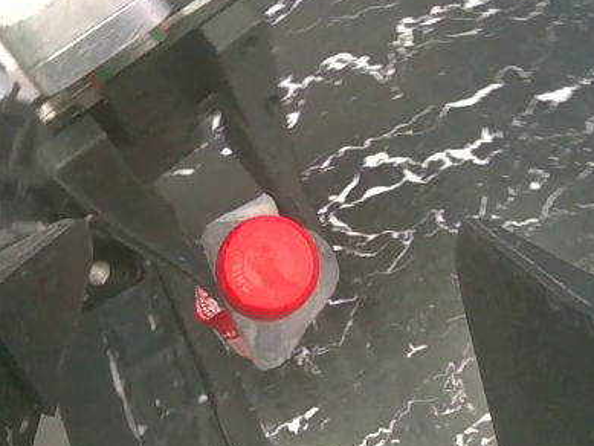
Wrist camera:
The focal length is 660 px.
(1) Grasp planning: width of the red cap near (267, 260) (m)?
Solution: 0.030 m.
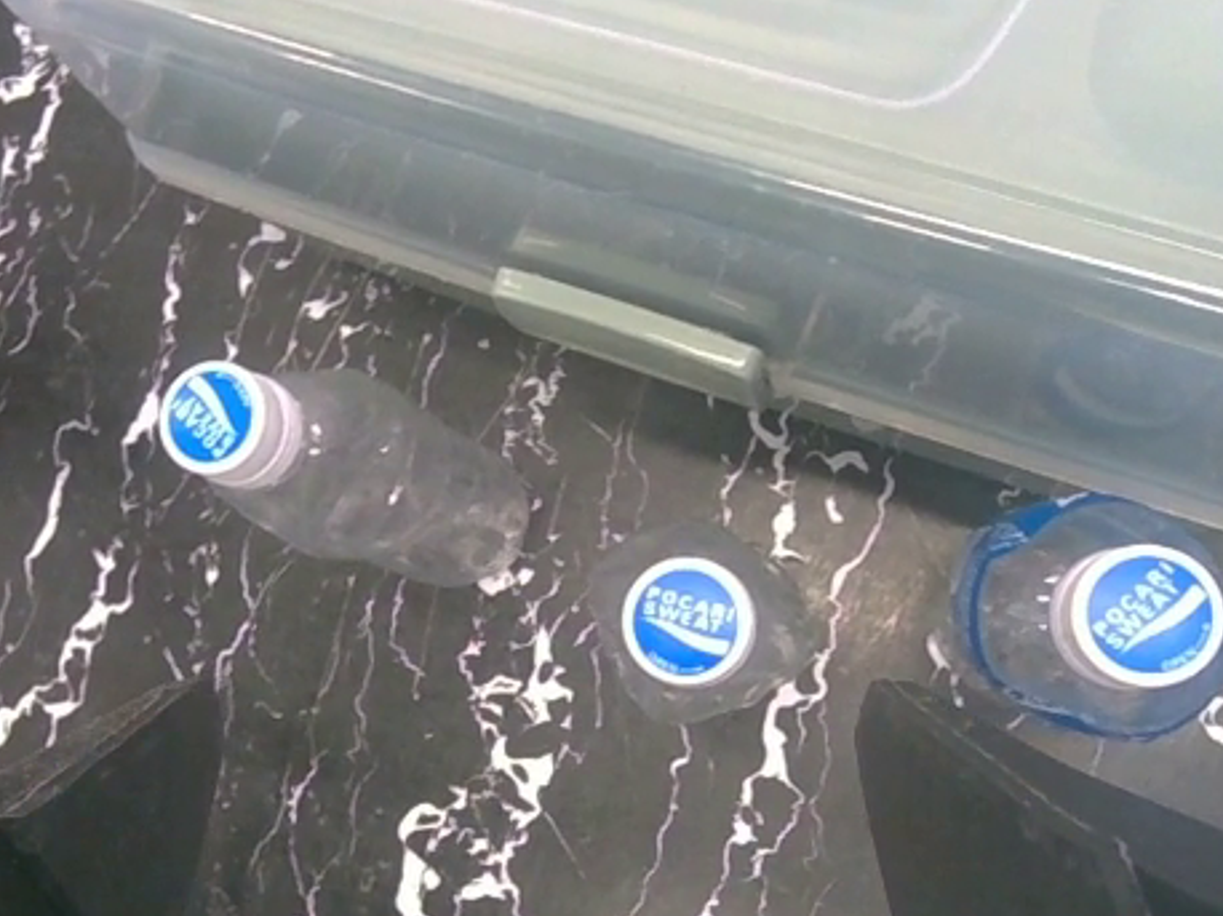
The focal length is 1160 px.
(2) Grasp planning: width of the blue-and-white cap near (687, 612) (m)?
Solution: 0.030 m.
